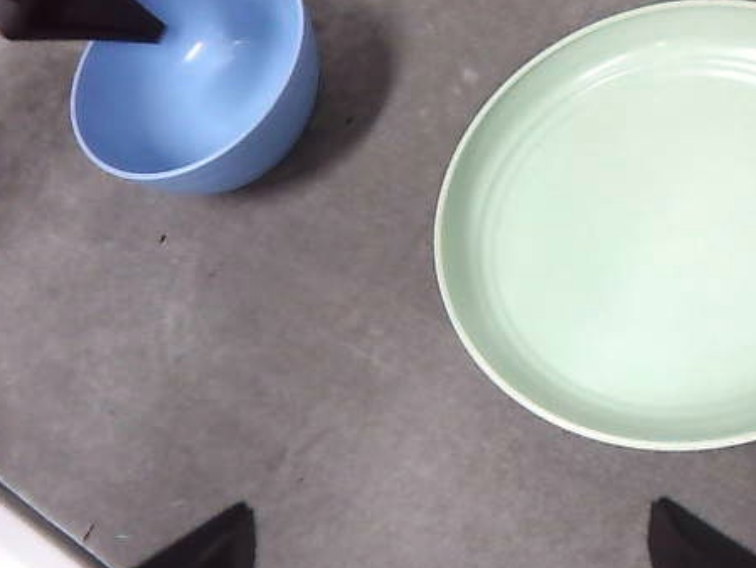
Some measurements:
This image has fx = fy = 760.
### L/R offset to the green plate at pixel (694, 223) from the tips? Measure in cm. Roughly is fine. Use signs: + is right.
10

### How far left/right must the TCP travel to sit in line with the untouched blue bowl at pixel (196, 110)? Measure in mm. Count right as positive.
-144

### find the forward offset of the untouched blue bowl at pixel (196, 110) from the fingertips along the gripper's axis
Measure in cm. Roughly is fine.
34

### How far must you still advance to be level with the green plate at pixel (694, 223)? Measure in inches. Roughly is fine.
9

